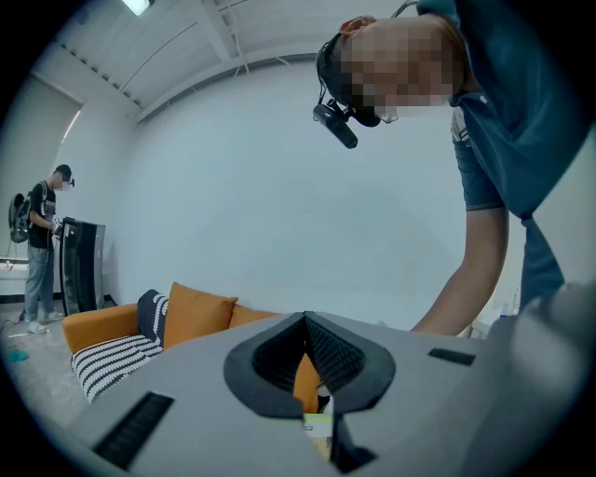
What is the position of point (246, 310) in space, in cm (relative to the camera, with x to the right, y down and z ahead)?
(-21.5, 28.4, 51.3)

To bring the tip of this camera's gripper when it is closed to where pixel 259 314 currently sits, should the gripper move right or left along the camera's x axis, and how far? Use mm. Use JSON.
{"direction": "left", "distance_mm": 168}

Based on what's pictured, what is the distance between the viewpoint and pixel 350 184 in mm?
570

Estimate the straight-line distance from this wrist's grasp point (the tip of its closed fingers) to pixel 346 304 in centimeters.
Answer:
49.6

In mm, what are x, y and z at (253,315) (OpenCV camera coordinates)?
(-179, 292, 496)

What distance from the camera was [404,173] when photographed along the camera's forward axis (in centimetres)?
53.7

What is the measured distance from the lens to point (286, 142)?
0.636m

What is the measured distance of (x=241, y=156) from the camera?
66.9cm

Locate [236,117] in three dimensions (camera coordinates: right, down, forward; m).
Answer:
(-0.422, -0.816, 0.711)

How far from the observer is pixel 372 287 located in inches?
20.28

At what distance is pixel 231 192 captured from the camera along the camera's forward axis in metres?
0.656

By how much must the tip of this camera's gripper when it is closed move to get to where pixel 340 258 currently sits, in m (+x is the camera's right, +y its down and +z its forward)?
(0.155, 0.019, 0.437)

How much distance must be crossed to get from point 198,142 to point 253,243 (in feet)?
2.884

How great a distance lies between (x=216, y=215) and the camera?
0.658 meters

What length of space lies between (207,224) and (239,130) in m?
0.601

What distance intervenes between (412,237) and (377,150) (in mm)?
440

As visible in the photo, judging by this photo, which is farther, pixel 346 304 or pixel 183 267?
pixel 183 267

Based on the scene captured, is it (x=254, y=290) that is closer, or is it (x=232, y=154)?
(x=254, y=290)

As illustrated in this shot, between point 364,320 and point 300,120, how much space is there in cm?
103.3

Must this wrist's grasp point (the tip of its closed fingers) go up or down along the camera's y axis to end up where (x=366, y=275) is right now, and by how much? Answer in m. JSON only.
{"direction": "down", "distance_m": 0.087}

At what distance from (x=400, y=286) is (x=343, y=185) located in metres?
0.495

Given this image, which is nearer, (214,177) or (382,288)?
(382,288)

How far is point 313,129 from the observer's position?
62.0cm

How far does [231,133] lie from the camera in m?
0.700

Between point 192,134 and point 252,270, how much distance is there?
1141 mm
